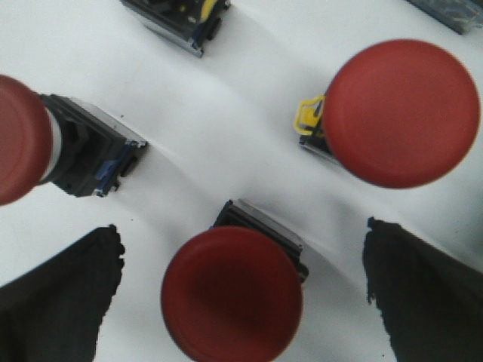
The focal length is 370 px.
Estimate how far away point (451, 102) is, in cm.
9.3
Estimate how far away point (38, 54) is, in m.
0.182
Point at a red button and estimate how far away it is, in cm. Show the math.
Position in the image: (232, 290)
Edge pixels: (161, 294), (301, 294)
Apparent size = 301 - 161 = 140 px
Physical size ≈ 3.8 cm
Depth = focal length · physical size / apparent size = 370 · 3.8 / 140 = 10.0 cm
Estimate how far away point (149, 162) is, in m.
0.177
